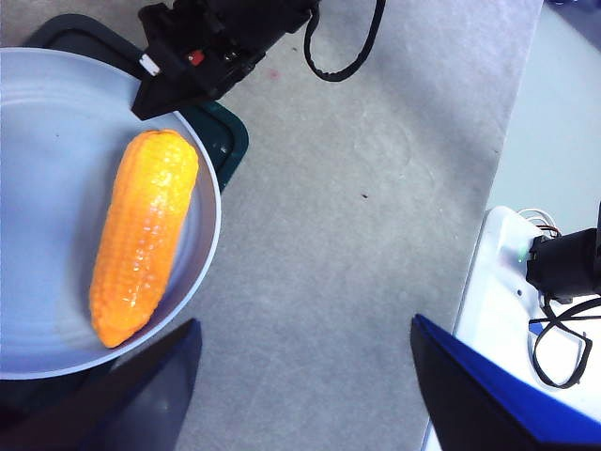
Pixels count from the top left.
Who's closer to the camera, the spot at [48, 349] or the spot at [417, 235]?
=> From the camera's viewpoint, the closer of the spot at [48, 349] and the spot at [417, 235] is the spot at [48, 349].
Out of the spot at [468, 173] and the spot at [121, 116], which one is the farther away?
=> Of the spot at [468, 173] and the spot at [121, 116], the more remote from the camera is the spot at [468, 173].
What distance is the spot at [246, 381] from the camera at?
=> The spot at [246, 381] sits 30 cm from the camera.
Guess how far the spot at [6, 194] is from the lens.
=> The distance between the lens and the spot at [6, 194] is 27 cm.
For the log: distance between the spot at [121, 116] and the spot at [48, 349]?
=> The straight-line distance between the spot at [121, 116] and the spot at [48, 349] is 16 cm.
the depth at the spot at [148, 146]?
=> The distance from the camera to the spot at [148, 146] is 26 cm.
